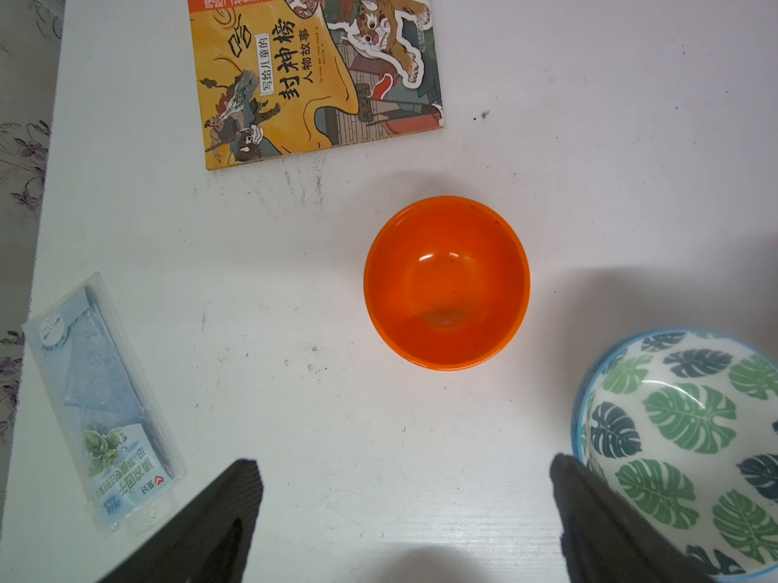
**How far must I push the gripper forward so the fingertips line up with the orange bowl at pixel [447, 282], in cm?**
17.7 cm more.

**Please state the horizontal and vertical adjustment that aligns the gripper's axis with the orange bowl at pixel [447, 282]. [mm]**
Move 33 mm right and 29 mm down.

